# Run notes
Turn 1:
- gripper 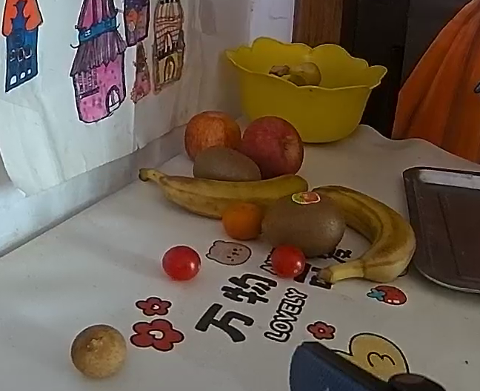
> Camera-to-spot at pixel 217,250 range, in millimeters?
approx. 437 mm
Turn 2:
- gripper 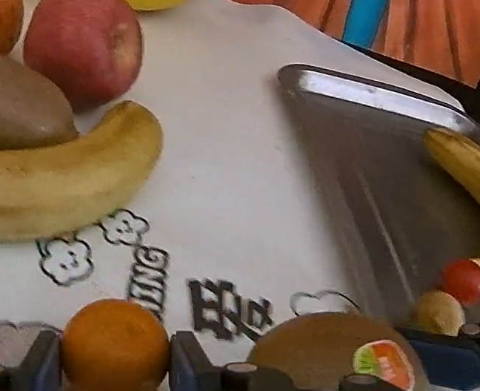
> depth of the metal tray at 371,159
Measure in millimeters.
approx. 384 mm
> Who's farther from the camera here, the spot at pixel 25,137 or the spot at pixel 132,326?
the spot at pixel 25,137
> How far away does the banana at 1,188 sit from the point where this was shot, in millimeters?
approx. 190 mm
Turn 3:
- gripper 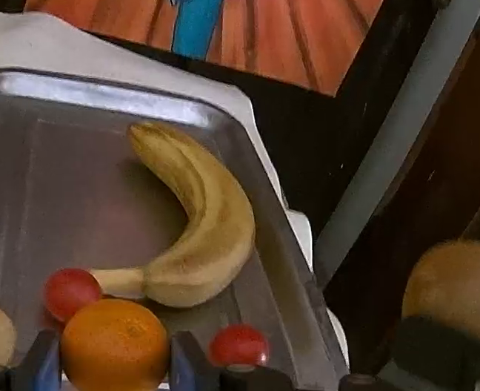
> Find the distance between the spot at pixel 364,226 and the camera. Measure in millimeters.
approx. 1153 mm
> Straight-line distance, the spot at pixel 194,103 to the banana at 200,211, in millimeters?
approx. 167 mm
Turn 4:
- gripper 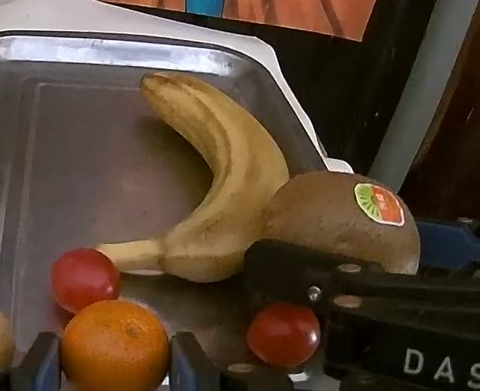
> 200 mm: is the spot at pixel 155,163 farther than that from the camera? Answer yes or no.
yes
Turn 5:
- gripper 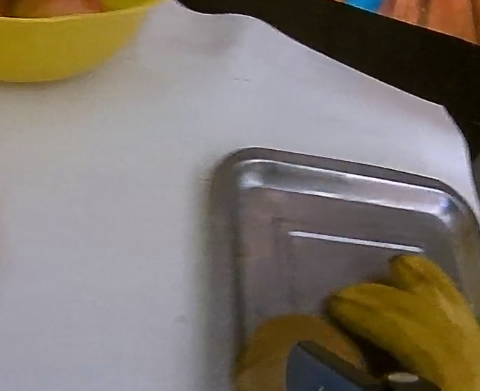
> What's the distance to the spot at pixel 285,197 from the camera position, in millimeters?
approx. 361 mm
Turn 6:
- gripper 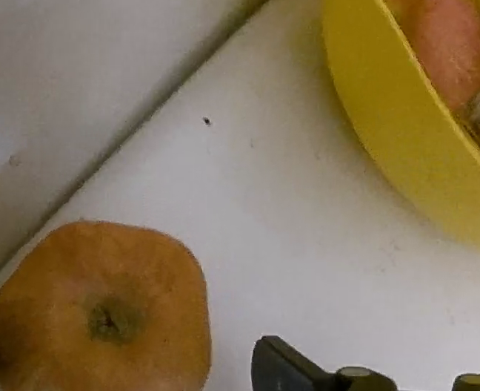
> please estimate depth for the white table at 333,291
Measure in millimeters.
approx. 206 mm
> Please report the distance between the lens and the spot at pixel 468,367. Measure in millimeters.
approx. 213 mm
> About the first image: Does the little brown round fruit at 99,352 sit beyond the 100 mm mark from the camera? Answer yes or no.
yes
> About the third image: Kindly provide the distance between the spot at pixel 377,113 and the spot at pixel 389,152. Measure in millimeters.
approx. 86 mm
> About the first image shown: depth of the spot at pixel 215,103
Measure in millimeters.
approx. 747 mm
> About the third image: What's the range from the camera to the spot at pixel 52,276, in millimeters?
approx. 228 mm
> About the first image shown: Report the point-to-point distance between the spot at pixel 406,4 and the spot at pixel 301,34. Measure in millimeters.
approx. 305 mm
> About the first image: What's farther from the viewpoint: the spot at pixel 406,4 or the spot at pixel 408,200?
the spot at pixel 406,4
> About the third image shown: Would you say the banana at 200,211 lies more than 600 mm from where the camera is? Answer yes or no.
no
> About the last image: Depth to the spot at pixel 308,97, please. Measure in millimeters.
approx. 236 mm
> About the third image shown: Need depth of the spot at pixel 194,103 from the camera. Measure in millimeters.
approx. 438 mm
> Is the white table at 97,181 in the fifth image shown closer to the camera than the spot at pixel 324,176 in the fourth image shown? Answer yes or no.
no
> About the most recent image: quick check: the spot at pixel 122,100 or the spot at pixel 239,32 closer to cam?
the spot at pixel 122,100
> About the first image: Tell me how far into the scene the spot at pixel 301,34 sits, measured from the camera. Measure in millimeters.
approx. 851 mm
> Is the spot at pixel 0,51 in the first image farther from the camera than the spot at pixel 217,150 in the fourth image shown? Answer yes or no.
yes
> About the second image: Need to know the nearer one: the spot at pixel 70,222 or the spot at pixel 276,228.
the spot at pixel 70,222
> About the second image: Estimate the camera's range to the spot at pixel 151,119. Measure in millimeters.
approx. 271 mm
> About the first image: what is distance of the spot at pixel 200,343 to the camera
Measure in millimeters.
approx. 320 mm
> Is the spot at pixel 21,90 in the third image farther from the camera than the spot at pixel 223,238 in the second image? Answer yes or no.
yes
